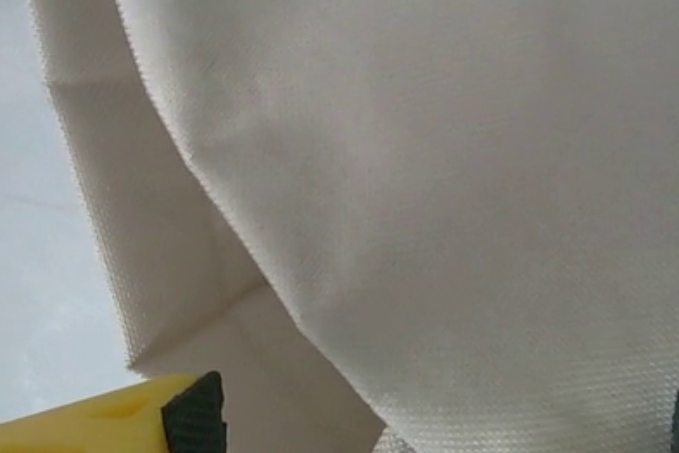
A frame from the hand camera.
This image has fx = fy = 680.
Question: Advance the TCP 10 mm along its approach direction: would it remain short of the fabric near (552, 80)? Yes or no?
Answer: Yes

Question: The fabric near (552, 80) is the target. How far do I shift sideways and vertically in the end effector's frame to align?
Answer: Right: 1.5 cm, up: 3.8 cm

